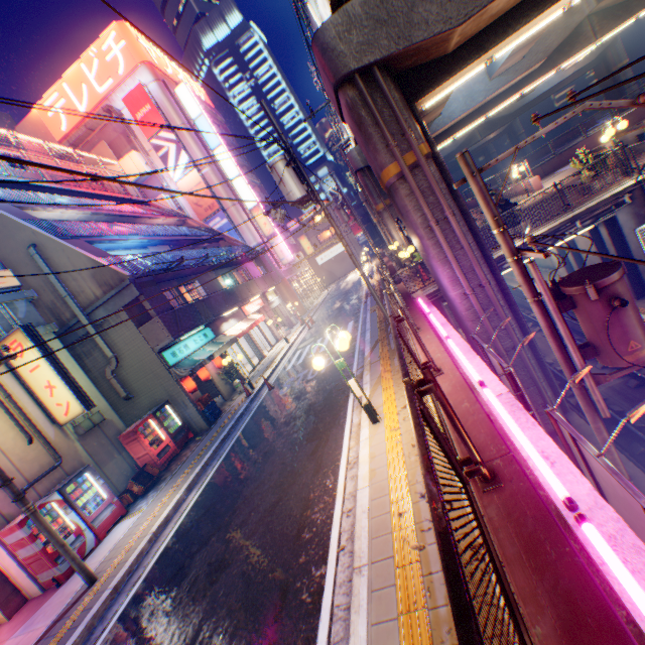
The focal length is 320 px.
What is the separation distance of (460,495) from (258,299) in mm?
23673

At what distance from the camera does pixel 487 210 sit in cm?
529

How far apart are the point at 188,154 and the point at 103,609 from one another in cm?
3535

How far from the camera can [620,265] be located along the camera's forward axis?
510 cm

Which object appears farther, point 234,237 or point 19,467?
point 234,237

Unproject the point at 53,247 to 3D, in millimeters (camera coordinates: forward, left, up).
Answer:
(13609, 11334, 3168)

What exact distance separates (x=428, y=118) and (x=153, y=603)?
25202mm

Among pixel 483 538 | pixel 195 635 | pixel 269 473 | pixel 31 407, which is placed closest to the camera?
pixel 483 538

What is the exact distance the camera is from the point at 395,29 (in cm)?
884

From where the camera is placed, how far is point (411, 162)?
1009cm

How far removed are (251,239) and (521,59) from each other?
25.4 m

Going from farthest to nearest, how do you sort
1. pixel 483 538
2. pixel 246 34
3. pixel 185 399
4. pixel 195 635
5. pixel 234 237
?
pixel 246 34, pixel 234 237, pixel 185 399, pixel 195 635, pixel 483 538

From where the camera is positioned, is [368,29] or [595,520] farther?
[368,29]

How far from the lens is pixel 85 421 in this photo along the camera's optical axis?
38.1 ft

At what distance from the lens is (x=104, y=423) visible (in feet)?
41.2

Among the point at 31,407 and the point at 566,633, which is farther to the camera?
the point at 31,407

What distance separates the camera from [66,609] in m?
7.42

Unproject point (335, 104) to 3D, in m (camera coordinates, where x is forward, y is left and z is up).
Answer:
(11.77, -0.46, 7.97)

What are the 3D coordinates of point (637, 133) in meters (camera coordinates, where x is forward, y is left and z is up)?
(14.73, -14.38, 8.63)

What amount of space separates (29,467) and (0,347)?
13.0 ft

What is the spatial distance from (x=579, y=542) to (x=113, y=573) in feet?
31.3

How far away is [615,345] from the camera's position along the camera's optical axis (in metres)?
5.31

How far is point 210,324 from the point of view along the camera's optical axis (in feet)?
61.9
